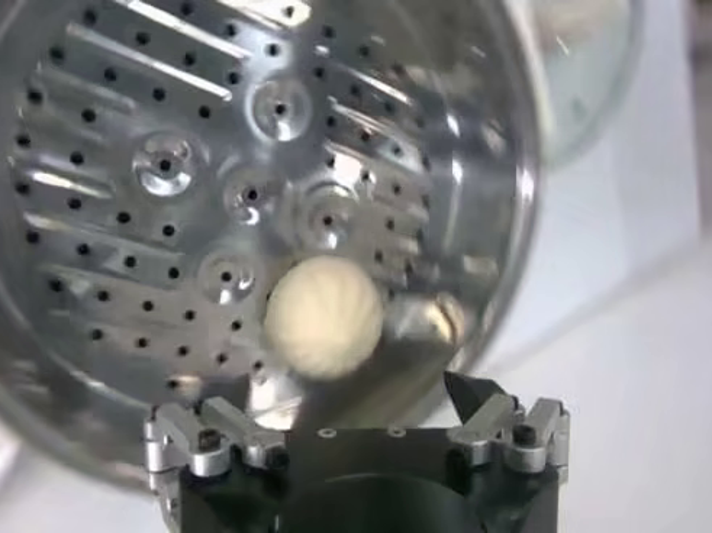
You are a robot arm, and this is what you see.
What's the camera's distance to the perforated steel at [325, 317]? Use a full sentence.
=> Measured from the camera, the perforated steel at [325, 317] is 0.267 meters away.
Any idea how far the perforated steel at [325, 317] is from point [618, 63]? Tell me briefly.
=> The perforated steel at [325, 317] and point [618, 63] are 0.473 meters apart.
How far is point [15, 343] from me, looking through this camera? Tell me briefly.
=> The picture puts point [15, 343] at a depth of 0.226 meters.
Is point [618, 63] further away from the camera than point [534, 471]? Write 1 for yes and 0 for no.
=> 1
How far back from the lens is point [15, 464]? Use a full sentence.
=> The estimated depth of point [15, 464] from the camera is 0.383 meters.
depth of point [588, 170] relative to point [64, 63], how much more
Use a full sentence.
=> Relative to the camera, point [588, 170] is deeper than point [64, 63] by 0.322 meters.
